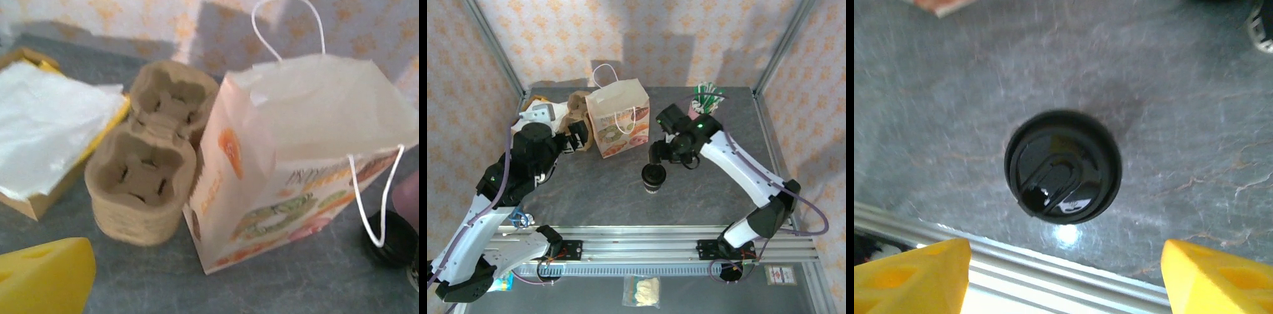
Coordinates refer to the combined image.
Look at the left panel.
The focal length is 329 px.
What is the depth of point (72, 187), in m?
0.467
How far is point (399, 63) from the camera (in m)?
0.705
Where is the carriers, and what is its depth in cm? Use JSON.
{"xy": [149, 156], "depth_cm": 39.5}
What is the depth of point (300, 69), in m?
0.374
